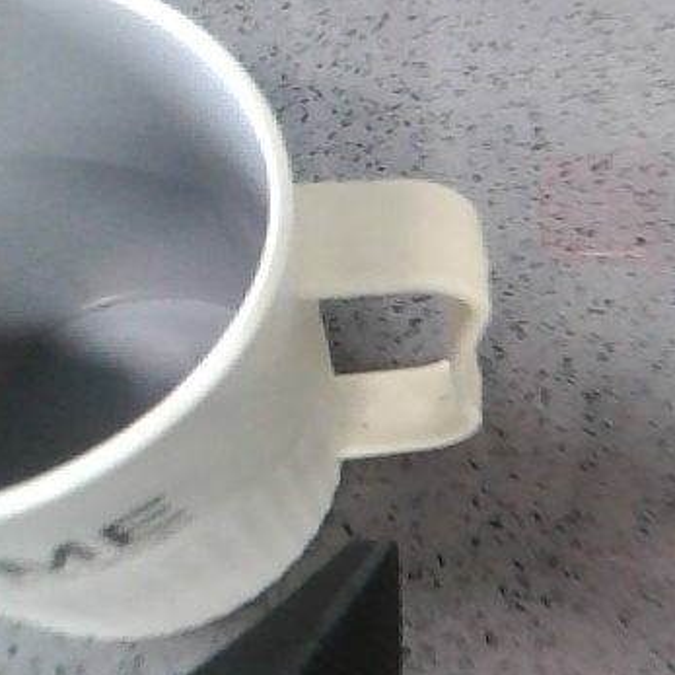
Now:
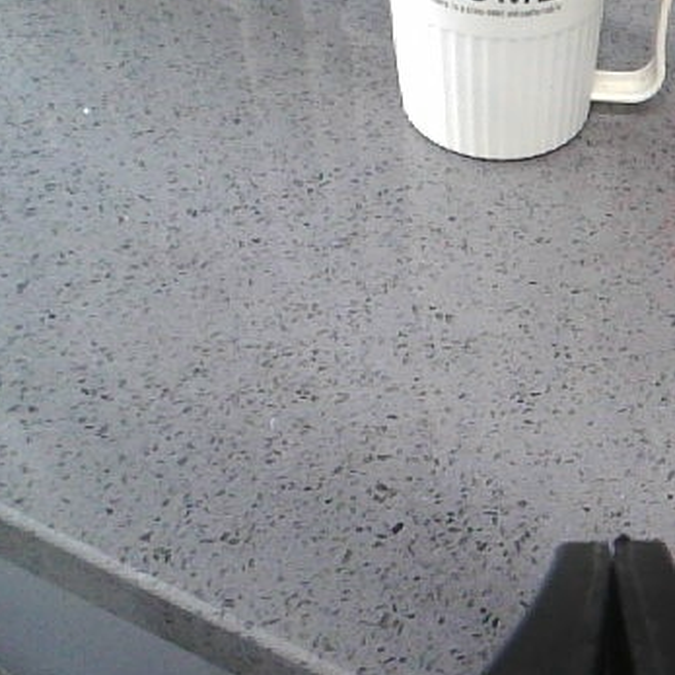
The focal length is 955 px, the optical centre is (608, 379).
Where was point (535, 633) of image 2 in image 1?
on the gripper
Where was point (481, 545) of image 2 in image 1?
out of view
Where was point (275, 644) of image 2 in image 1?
out of view
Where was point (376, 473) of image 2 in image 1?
out of view
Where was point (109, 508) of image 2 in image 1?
out of view
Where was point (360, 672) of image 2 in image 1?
out of view
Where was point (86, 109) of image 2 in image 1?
out of view
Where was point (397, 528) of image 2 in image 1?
out of view
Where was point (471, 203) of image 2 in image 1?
out of view
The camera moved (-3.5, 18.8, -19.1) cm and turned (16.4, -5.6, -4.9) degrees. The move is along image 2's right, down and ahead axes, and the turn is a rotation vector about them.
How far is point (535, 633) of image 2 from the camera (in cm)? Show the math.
Match in image 1: it moves with the camera, so can't triangulate
Depth by eye ≈ 8.9 cm
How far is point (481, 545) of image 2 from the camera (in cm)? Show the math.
Match in image 1: out of view, so can't triangulate
Depth by eye ≈ 26.5 cm
